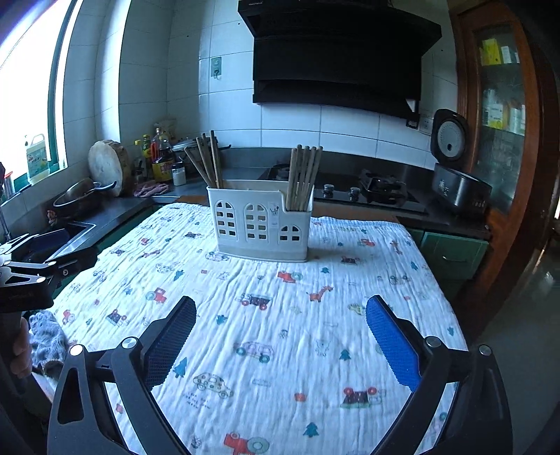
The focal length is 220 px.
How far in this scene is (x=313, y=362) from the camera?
0.24 meters

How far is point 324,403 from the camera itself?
18.8cm

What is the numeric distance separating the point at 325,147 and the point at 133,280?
1.10 meters

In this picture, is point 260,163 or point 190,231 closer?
point 190,231

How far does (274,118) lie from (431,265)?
1073 mm

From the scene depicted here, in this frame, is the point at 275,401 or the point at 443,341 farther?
the point at 443,341

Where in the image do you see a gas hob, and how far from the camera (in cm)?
[364,192], 87.7 cm

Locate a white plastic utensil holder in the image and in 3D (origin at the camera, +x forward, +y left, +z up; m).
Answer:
(261, 223), at (0.390, 0.032, 0.028)

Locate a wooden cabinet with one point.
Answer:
[503,104]

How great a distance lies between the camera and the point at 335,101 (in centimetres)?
91.9

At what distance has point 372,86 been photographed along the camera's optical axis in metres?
0.81

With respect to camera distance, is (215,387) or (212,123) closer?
(215,387)

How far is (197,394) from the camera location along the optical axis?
190mm

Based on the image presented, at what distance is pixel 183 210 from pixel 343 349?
23.74 inches

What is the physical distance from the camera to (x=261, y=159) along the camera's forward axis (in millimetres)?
1179

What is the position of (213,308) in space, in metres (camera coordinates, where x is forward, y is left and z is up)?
(0.314, 0.102, -0.109)

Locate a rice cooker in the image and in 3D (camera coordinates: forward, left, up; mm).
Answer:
(454,182), at (693, -775, 245)

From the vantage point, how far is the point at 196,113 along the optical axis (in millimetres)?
1110

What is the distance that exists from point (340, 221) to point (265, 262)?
26.9 centimetres

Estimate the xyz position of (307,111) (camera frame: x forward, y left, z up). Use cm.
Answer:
(102.1, -15.6, 69.2)

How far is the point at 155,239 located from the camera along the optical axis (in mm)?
491
